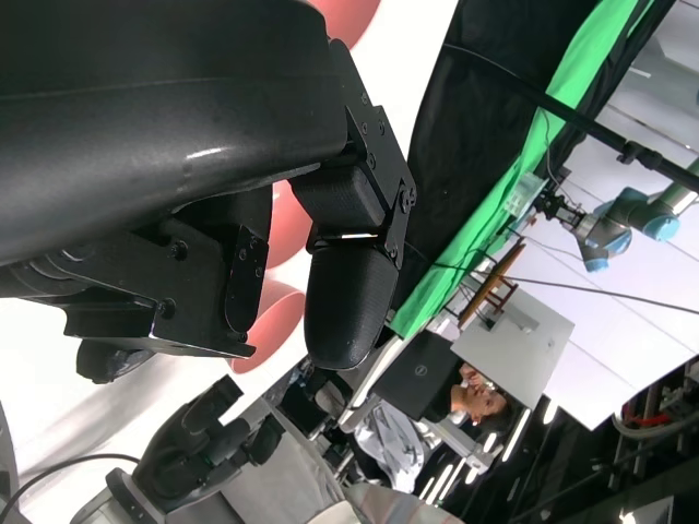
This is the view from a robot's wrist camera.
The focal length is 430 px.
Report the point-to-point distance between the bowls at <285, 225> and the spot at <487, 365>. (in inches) Just about 50.3 inches.
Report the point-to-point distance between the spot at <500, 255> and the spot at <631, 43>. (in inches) Just about 27.0 inches.
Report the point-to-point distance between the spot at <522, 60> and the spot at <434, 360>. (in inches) Just about 46.2 inches.
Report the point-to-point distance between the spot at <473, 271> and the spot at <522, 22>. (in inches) Just about 29.1 inches.
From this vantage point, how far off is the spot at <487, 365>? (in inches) That's 58.9 inches.
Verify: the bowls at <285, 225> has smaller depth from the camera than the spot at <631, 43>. Yep
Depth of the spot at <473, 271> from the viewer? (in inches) Approximately 53.0 inches.
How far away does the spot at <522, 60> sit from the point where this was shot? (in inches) Depth: 31.7 inches.
